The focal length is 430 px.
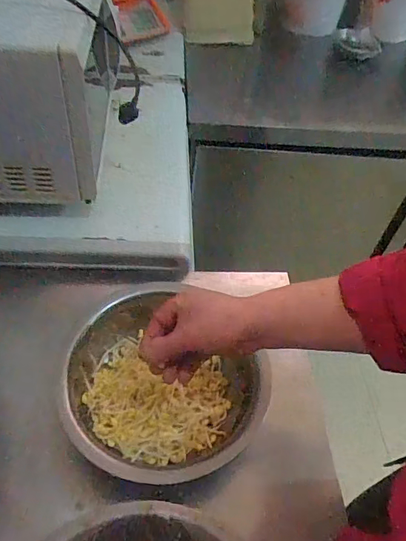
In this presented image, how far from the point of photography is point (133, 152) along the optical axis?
0.856 meters

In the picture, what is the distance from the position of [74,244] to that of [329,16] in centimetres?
81.7

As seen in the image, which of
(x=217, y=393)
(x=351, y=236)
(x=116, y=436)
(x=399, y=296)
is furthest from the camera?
(x=351, y=236)

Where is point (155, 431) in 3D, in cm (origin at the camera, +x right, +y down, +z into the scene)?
(-5.7, 19.5, 52.5)

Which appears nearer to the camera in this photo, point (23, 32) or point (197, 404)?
point (197, 404)

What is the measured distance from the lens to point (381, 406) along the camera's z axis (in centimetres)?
60.9

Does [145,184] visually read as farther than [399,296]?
Yes

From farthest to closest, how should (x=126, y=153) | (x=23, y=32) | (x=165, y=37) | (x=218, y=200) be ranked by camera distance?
(x=165, y=37)
(x=218, y=200)
(x=126, y=153)
(x=23, y=32)

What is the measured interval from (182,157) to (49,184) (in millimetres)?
431

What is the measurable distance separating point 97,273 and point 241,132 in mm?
598

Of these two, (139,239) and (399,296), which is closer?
(399,296)

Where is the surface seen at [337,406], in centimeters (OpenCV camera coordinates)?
(19.1, 19.3, 61.5)

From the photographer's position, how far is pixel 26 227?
0.737 meters

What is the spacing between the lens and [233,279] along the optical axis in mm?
754

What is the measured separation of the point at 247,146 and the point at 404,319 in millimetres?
829

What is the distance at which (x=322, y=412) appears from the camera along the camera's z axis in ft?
2.012

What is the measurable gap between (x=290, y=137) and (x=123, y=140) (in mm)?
473

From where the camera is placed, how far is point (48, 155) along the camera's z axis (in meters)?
0.667

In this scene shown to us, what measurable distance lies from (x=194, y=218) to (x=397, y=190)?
0.518m

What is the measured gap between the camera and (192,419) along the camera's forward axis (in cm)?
54.1

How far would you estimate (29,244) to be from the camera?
712 millimetres

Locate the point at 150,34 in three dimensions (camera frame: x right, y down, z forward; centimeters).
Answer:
(-15.5, -70.2, 128.9)

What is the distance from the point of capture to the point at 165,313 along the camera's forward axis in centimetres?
48.4
